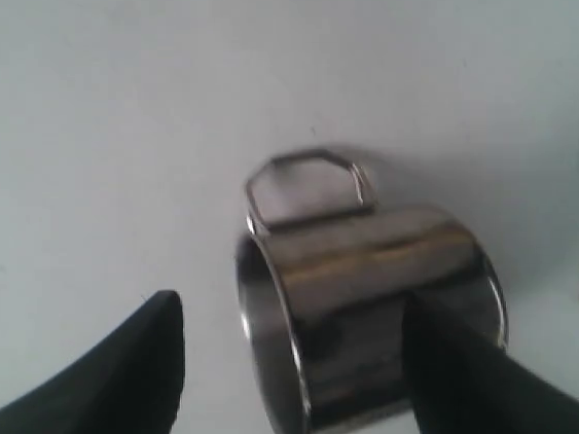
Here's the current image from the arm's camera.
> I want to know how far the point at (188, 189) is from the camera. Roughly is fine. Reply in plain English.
In this image, the depth of the point at (188, 189) is roughly 9 inches.
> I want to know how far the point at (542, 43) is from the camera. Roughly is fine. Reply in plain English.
In camera coordinates, the point at (542, 43) has a depth of 10 inches.
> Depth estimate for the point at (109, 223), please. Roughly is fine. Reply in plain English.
The depth of the point at (109, 223) is 8 inches.
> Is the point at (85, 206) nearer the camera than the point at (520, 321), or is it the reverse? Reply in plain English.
Between the point at (85, 206) and the point at (520, 321), the one closer to the camera is the point at (85, 206).
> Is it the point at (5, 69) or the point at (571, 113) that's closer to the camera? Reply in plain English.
Between the point at (5, 69) and the point at (571, 113), the one more in the foreground is the point at (5, 69).
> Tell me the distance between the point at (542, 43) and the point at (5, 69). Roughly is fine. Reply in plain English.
The real-world distance between the point at (542, 43) and the point at (5, 69) is approximately 10 inches.
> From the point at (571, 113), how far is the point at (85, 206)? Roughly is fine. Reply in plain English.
The estimated distance from the point at (85, 206) to the point at (571, 113) is 10 inches.
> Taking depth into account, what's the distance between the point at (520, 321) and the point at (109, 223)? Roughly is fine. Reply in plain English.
The straight-line distance between the point at (520, 321) and the point at (109, 223) is 8 inches.
